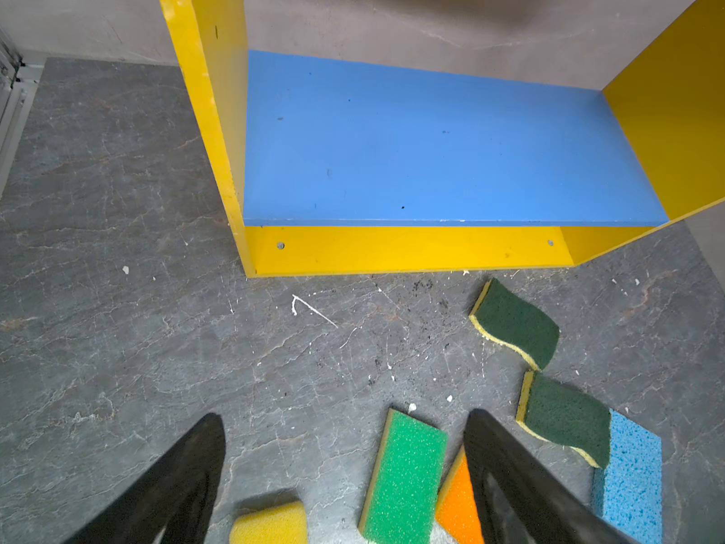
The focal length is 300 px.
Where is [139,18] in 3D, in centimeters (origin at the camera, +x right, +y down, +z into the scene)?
(-33.5, -35.5, 42.3)

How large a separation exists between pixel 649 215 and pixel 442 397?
1.050 ft

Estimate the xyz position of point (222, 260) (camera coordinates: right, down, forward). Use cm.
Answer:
(-18.2, -1.5, 38.4)

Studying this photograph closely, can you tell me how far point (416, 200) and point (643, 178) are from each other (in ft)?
1.043

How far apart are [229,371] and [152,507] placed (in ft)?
1.017

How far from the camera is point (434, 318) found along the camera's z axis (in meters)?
0.427

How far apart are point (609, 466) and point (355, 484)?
315 millimetres

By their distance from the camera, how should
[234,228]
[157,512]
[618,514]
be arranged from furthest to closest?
[618,514] → [234,228] → [157,512]

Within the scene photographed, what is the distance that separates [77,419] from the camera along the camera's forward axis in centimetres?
30.0

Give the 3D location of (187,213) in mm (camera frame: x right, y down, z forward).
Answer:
(-235, -74, 393)

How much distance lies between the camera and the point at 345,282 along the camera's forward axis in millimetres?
414

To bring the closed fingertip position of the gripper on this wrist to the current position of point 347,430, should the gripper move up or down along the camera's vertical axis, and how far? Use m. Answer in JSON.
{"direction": "down", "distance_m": 0.122}

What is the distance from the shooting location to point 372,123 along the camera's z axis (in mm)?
328

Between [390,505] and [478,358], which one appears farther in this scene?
[478,358]

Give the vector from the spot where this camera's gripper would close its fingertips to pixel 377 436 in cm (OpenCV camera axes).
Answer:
(2.2, 13.0, 26.6)

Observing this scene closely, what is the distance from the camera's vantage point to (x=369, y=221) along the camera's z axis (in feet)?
0.945

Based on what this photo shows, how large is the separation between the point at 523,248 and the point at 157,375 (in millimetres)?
523

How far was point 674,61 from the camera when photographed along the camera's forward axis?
36.9 cm

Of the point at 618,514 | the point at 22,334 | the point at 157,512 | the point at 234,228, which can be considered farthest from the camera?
the point at 618,514

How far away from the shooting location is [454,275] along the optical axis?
1.500ft

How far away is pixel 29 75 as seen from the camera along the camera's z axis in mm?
426

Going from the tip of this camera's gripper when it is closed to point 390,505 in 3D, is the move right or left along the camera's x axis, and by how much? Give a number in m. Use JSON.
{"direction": "right", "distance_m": 0.034}

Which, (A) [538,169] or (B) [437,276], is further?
(B) [437,276]

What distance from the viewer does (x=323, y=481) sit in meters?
0.334

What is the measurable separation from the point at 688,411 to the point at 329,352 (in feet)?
1.734

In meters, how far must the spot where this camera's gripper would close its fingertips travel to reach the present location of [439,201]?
0.259

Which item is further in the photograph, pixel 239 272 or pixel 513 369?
pixel 513 369
